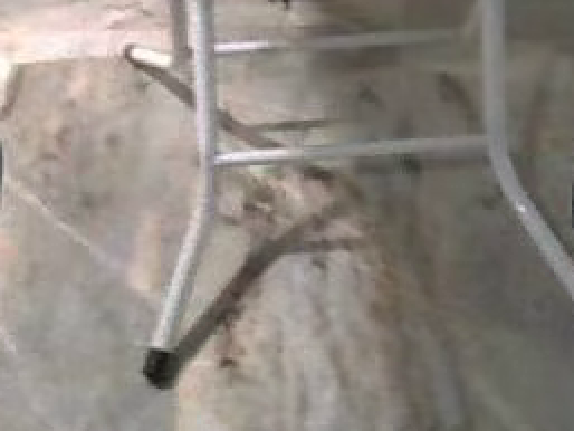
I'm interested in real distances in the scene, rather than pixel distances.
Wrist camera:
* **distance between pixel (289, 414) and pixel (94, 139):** 499 mm
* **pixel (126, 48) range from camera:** 1379 mm
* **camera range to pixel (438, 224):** 1137 mm
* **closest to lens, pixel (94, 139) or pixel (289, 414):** pixel (289, 414)
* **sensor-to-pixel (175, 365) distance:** 1000 mm
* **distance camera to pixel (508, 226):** 1134 mm
